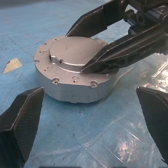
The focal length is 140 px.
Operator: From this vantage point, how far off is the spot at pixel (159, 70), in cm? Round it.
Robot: 22
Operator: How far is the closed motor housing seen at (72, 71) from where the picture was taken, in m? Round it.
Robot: 0.13
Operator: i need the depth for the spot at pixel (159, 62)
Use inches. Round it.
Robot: 9
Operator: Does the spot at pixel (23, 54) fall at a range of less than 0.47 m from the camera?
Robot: Yep.
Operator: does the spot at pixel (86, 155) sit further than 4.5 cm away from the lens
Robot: Yep.
